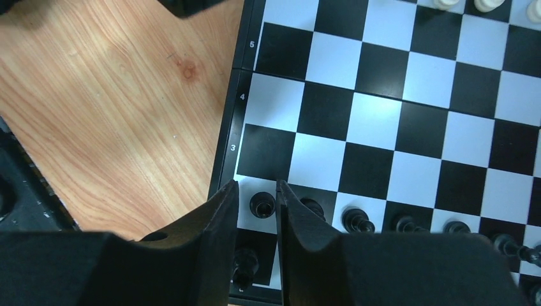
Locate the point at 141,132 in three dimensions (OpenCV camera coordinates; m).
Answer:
(-0.083, -0.012, 0.178)

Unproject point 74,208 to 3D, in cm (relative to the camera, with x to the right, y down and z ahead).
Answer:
(-12.4, 3.6, 17.4)

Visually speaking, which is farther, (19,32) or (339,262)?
(19,32)

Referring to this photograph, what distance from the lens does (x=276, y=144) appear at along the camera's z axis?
0.547ft

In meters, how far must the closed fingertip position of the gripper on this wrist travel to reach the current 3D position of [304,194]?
0.034

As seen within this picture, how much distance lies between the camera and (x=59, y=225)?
0.174m

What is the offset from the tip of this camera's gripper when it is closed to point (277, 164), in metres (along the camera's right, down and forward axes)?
(0.011, -0.011, 0.017)

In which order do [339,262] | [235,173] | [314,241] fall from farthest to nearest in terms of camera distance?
[235,173] → [314,241] → [339,262]

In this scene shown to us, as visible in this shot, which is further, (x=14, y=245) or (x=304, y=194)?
(x=304, y=194)

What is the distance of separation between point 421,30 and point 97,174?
227mm

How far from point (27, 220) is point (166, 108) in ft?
0.369

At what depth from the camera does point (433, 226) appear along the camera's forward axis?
6.71 inches

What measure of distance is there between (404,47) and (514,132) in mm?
90

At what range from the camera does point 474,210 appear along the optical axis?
172 mm

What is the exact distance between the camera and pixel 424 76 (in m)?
0.173

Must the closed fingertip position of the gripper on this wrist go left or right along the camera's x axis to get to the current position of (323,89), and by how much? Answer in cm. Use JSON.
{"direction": "right", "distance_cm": 4.0}

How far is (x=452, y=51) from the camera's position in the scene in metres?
0.174

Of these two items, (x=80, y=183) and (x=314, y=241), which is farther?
(x=80, y=183)

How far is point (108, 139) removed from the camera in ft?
0.580

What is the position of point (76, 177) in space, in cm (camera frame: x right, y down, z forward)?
(-12.3, 1.7, 17.5)

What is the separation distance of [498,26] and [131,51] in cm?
24.0

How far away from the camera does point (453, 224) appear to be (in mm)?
167

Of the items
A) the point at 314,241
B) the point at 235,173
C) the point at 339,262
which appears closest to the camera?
the point at 339,262

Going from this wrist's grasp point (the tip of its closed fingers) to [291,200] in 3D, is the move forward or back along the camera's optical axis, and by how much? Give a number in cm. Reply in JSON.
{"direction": "back", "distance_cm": 3.9}

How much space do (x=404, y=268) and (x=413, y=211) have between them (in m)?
0.160

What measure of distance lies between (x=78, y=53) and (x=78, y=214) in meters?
0.105

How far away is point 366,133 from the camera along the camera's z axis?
0.557 ft
